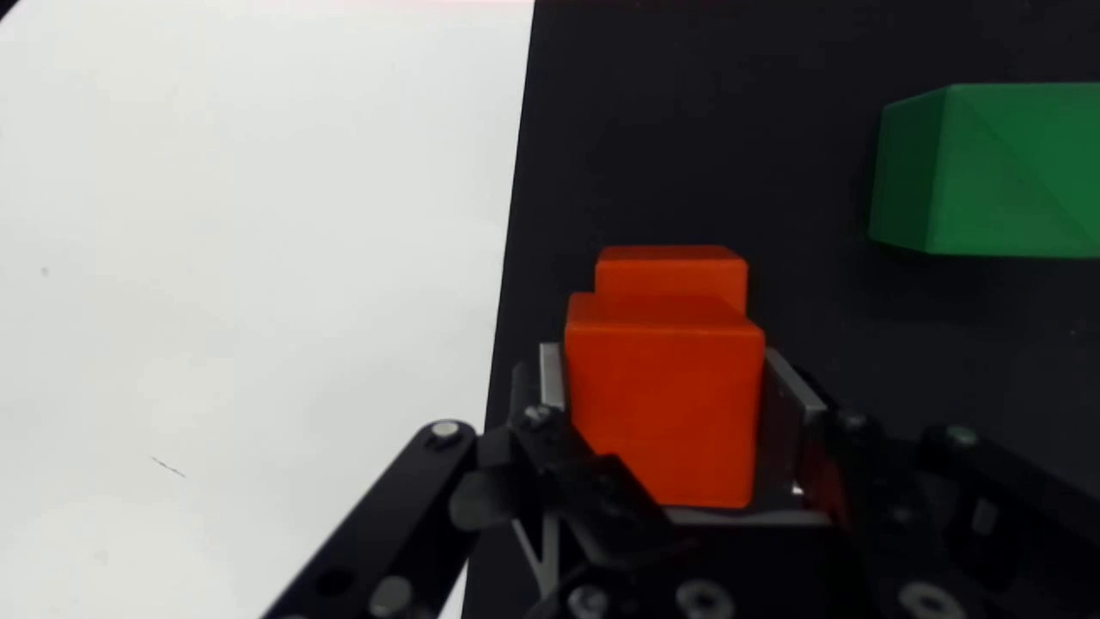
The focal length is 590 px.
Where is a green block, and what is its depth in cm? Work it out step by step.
Location: (1015, 172)
Endpoints: (983, 84), (983, 255)
Size in the image = 255 - 84 = 171 px
Real size ≈ 5.0 cm
Distance = focal length * real size / size in the image = 590 * 5.0 / 171 = 17.3 cm
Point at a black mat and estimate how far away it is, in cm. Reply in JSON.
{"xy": [688, 130], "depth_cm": 23.3}
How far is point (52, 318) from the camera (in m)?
0.297
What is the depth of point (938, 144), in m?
0.177
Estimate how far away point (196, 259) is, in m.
0.278
